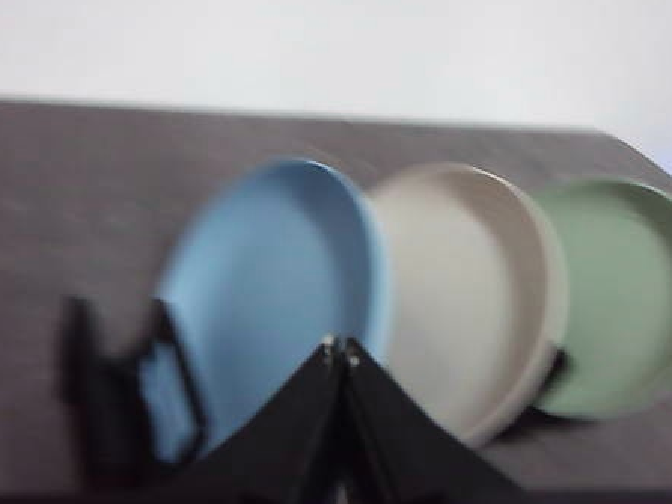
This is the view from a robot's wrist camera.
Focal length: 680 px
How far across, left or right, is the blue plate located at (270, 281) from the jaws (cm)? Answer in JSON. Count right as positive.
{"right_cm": -4.4}
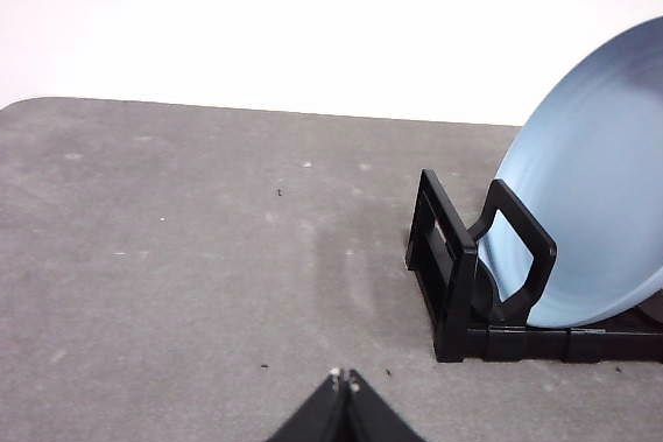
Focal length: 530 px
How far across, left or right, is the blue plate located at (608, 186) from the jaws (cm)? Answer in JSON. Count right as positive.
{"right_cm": 17.0}
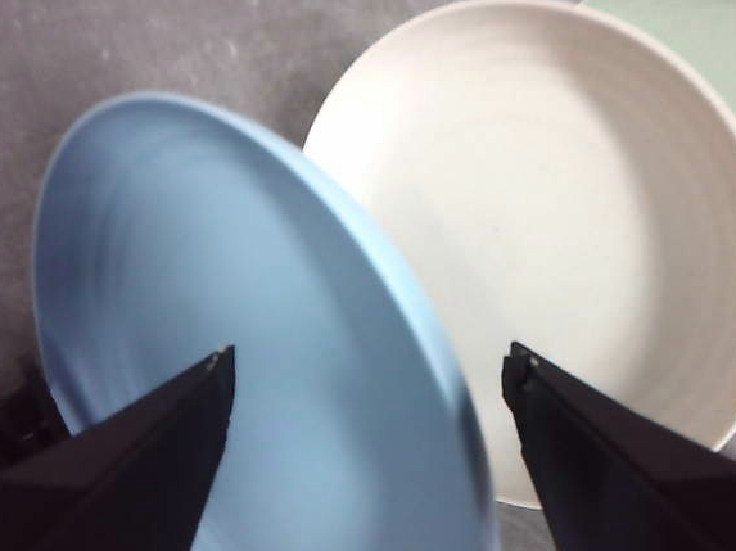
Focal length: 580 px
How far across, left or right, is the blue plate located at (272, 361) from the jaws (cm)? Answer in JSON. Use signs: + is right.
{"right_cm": -3.1}
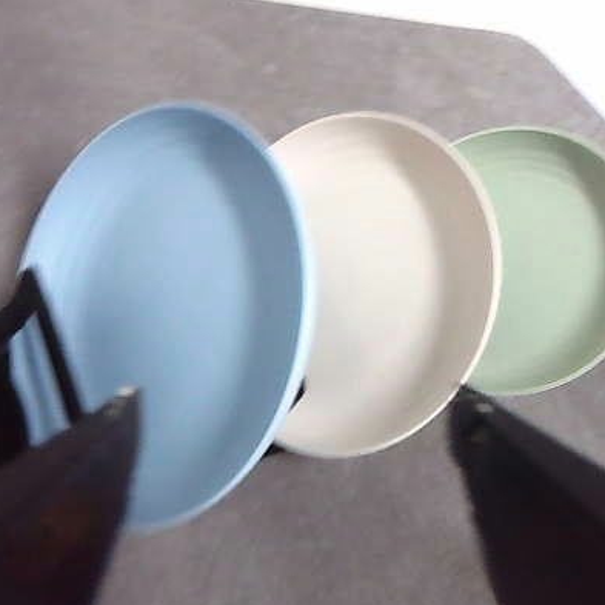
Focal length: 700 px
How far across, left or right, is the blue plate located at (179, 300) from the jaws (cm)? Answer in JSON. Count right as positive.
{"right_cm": -6.1}
